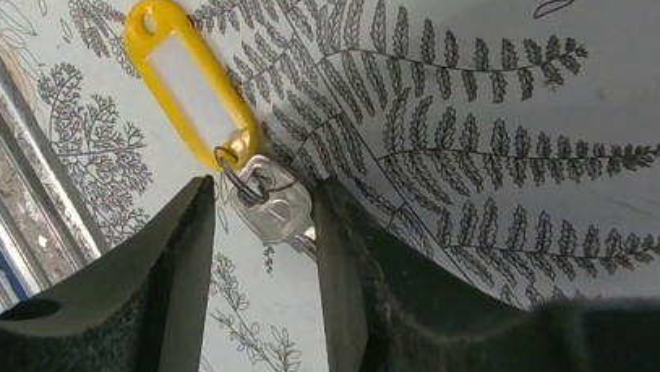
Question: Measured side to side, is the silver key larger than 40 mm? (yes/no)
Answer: no

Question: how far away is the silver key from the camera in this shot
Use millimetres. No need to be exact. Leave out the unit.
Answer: 160

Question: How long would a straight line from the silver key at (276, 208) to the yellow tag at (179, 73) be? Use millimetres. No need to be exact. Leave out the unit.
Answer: 42

